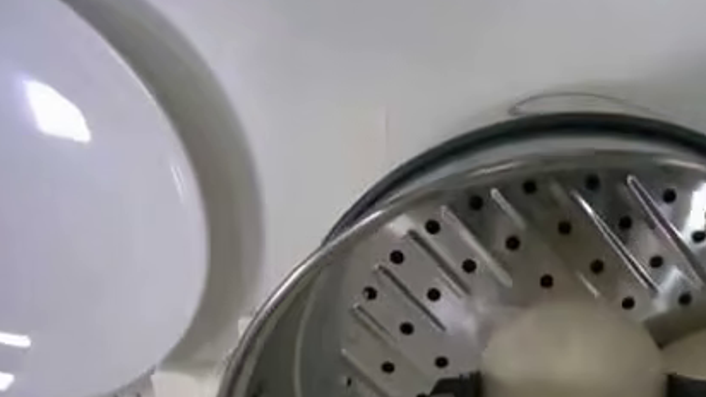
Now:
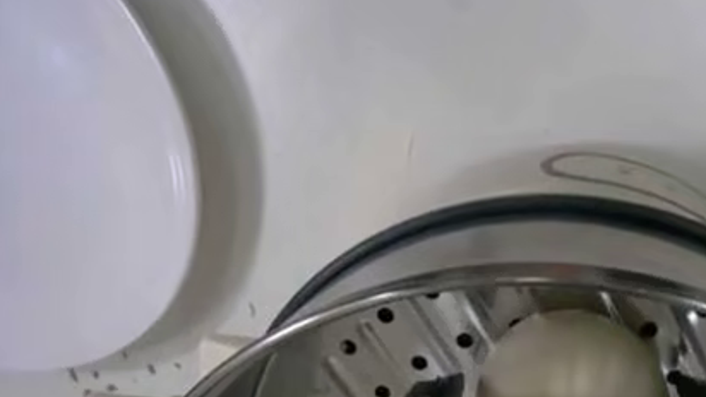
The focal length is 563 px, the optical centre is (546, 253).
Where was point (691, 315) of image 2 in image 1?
[659, 205]
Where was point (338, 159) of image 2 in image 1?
[323, 148]
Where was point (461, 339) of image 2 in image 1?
[467, 266]
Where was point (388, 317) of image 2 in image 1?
[399, 260]
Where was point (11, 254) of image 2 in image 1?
[39, 295]
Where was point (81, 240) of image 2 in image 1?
[101, 269]
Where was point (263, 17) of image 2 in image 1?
[227, 28]
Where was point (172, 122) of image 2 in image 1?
[164, 140]
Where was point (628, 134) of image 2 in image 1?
[581, 73]
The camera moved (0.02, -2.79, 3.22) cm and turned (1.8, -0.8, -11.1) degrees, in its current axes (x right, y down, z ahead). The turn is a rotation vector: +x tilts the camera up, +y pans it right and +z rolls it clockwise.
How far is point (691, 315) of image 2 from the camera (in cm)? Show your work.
Match in image 1: (659, 205)
Lens distortion: small
With the camera's turn undone = (659, 205) rotated by (-1.8, 0.8, 11.1) degrees = (672, 246)
Parallax in y = 246 - 315 = -69 px
Pixels from centre = 246 - 253 = -7 px
Depth = (focal length * move down - pixels from centre * move ahead) / parallax = (563 * (-2.79) - (-7) * 3.22) / (-69) = (-1570.77 - (-22.54)) / (-69) = -1548.23 / (-69) = 22.4 cm
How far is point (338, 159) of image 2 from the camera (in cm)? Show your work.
Match in image 1: (323, 148)
Lens distortion: small
With the camera's turn undone = (323, 148) rotated by (-1.8, 0.8, 11.1) degrees = (356, 127)
Parallax in y = 127 - 159 = -32 px
Pixels from centre = 127 - 253 = -126 px
Depth = (focal length * move down - pixels from centre * move ahead) / parallax = (563 * (-2.79) - (-126) * 3.22) / (-32) = (-1570.77 - (-405.72)) / (-32) = -1165.05 / (-32) = 36.4 cm
